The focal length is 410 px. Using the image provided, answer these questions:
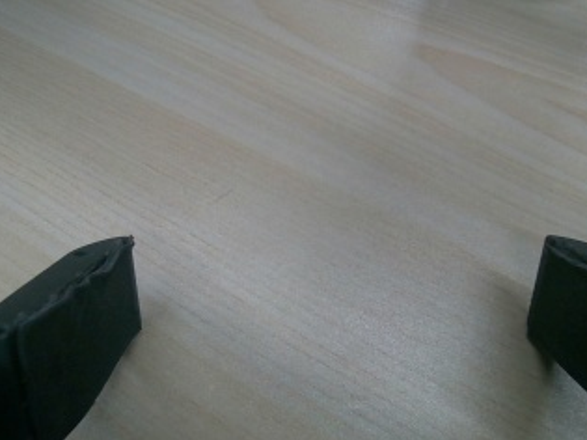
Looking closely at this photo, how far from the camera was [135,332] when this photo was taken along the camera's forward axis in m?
0.09

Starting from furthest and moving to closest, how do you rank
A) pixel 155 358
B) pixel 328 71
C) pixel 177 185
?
pixel 328 71, pixel 177 185, pixel 155 358

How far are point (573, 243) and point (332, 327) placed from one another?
0.05 metres

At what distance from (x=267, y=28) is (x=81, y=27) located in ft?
0.22

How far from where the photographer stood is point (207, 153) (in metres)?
0.12

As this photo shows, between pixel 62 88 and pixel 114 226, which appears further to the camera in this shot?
pixel 62 88

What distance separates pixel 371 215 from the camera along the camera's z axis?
0.365 ft

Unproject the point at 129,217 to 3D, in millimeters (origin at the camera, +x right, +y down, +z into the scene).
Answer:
(-45, -1, 111)

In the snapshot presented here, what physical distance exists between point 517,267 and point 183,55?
12.3cm

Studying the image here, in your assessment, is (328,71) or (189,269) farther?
(328,71)

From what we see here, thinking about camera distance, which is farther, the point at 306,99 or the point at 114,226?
the point at 306,99

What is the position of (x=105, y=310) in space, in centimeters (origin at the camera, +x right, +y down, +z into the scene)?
(-3.3, 1.6, 7.1)

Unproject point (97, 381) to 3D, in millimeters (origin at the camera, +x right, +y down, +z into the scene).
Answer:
(-35, 29, 71)

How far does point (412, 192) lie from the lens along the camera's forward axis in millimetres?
115

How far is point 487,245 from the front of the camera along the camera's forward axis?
0.11 metres

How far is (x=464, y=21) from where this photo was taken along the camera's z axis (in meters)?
0.15

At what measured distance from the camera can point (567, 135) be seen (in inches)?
4.89

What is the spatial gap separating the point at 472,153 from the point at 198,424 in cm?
10.4

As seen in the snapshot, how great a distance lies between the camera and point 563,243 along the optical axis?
76 millimetres

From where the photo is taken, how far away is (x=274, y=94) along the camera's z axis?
0.13 meters

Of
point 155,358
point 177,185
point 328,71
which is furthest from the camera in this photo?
point 328,71
